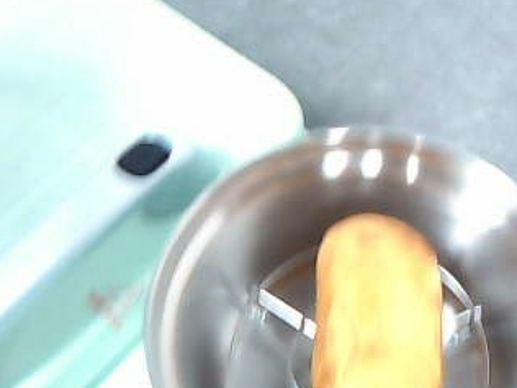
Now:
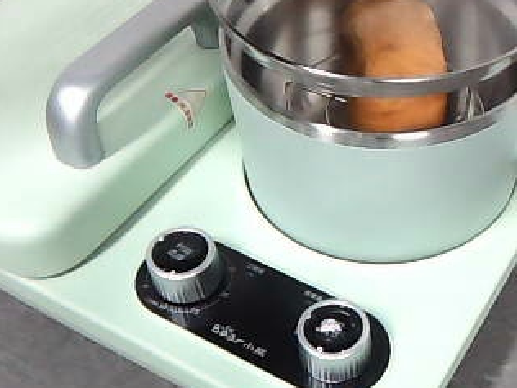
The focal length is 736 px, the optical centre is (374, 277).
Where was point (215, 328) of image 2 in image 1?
out of view
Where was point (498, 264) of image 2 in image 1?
out of view
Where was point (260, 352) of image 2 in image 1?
out of view
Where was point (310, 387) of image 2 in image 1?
out of view
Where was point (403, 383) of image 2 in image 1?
out of view
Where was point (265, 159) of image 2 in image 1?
out of view
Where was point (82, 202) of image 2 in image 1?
out of view
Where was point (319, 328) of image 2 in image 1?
out of view
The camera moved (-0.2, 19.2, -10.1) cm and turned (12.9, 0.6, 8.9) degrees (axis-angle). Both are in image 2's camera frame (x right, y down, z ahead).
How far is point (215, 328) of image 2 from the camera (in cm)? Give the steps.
Same point in image 1: out of view, so can't triangulate
Depth ≈ 34.9 cm
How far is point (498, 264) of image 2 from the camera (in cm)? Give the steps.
Same point in image 1: out of view, so can't triangulate
Depth ≈ 37.6 cm
